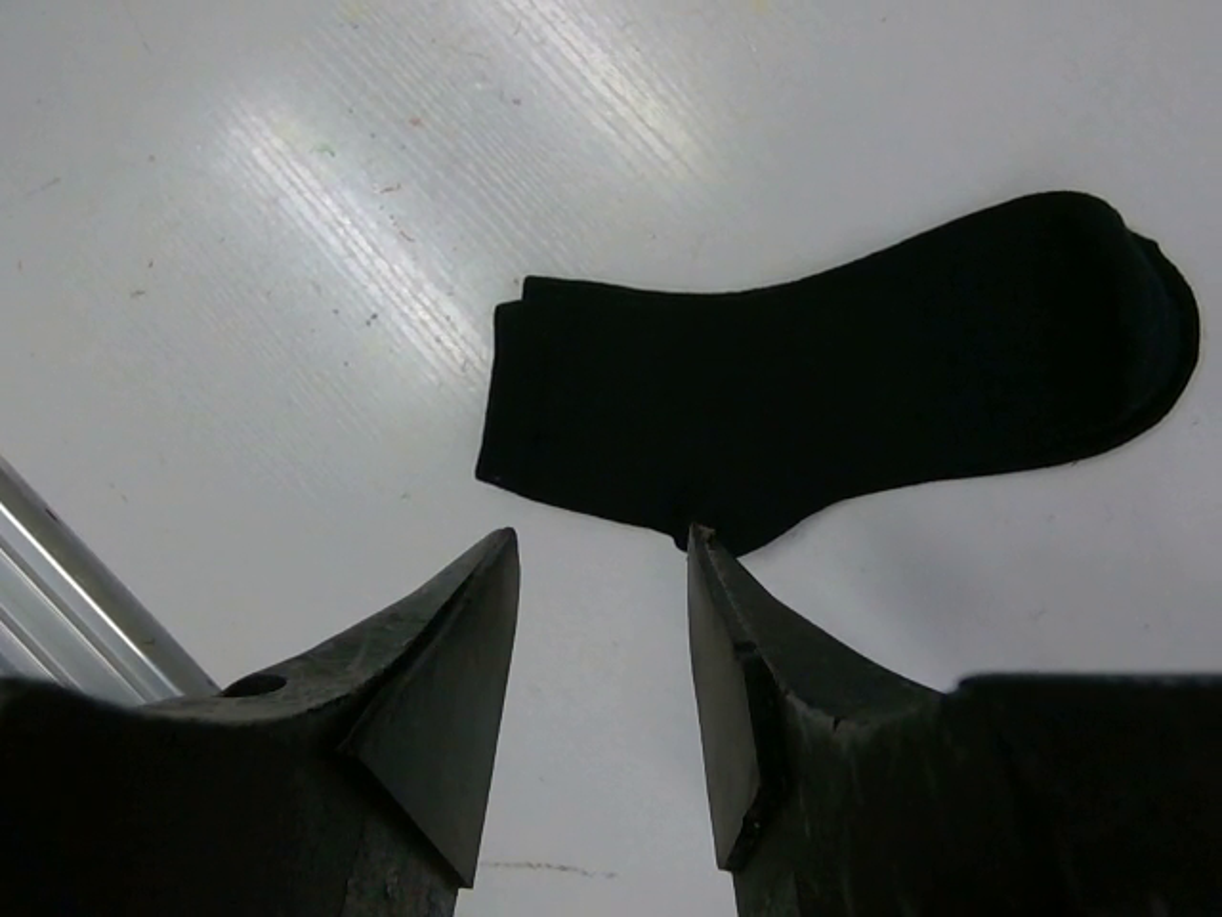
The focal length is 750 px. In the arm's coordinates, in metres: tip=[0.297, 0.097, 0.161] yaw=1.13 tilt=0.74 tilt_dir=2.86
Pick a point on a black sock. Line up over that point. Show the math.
Black sock: pixel (1016, 339)
Where the gripper would land: (673, 446)
Gap right in the image ~ 0.124 m
Gap up in the image ~ 0.041 m
Image right, in the arm's axes = (cos(yaw), sin(yaw)) = (cos(1.13), sin(1.13)) = (0.427, 0.904)
Image up, in the arm's axes = (-sin(yaw), cos(yaw)) = (-0.904, 0.427)
Move = gap right * image right + gap up * image up = 0.124 * (0.427, 0.904) + 0.041 * (-0.904, 0.427) = (0.016, 0.130) m
New position = tip + move = (0.297, 0.097) + (0.016, 0.130) = (0.313, 0.227) m
Distance to move = sqrt(0.016**2 + 0.130**2) = 0.131 m
Lined up before moving (within 0.02 m)? 0.131 >= 0.02, so no
